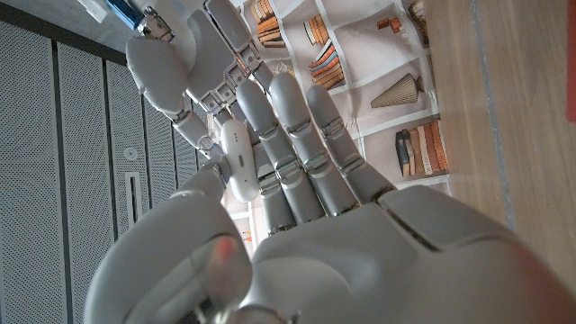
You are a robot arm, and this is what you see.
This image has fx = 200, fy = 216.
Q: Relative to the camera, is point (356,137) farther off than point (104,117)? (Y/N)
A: N
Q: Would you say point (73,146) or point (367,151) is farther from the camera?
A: Point (73,146)
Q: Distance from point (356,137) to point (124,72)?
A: 145.9 cm
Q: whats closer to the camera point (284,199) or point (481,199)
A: Point (284,199)
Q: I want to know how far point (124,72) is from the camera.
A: 126.2 cm
